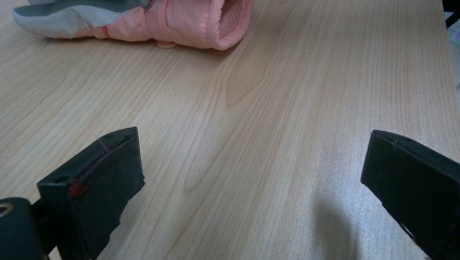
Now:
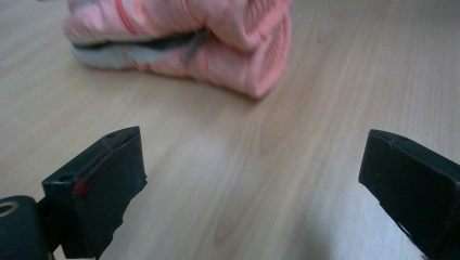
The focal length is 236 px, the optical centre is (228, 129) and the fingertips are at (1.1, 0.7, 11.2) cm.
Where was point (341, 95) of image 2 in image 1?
[304, 49]
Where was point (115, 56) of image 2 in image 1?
[68, 20]
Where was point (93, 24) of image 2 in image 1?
out of view
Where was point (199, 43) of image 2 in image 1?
out of view
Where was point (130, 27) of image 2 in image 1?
out of view
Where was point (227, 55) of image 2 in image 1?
[186, 3]
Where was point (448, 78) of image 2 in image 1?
[402, 28]
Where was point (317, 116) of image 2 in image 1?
[282, 69]
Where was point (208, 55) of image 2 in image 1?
[167, 6]
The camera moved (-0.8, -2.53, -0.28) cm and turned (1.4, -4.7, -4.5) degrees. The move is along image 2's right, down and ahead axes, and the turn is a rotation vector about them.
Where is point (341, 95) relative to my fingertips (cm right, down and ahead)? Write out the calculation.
Match in image 1: (304, 49)
Lens distortion: small
Corrected for the turn = (304, 49) rotated by (-1.4, 4.7, 4.5) degrees = (331, 60)
Parallax in y = 60 - 95 = -35 px
Pixels from centre = 60 - 129 = -69 px
Depth = (focal length × move down - pixels from centre × move ahead) / parallax = (236 × (-2.53) - (-69) × (-0.28)) / (-35) = (-597.08 - 19.32) / (-35) = -616.4 / (-35) = 17.6 cm
Right of the camera = (x - centre x) × depth / focal length = (341 - 228) × 17.6 / 236 = 8.4 cm
Down from the camera = (y - centre y) × depth / focal length = (95 - 129) × 17.6 / 236 = -2.5 cm
Offset = (right, down, depth) - fingertips = (8.4, -2.5, 17.6) - (1.1, 0.7, 11.2) = (7.3, -3.2, 6.4) cm
Between the fingers? no
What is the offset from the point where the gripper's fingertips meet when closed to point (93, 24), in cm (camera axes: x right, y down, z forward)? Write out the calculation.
Match in image 1: out of view, so can't triangulate
Estimated depth ≈ 17.9 cm
Right of the camera ≈ -10.4 cm
Down from the camera ≈ -8.1 cm
Offset = (right, down, depth) - fingertips = (-10.4, -8.1, 17.9) - (1.1, 0.7, 11.2) = (-11.5, -8.8, 6.7) cm
Between the fingers? no
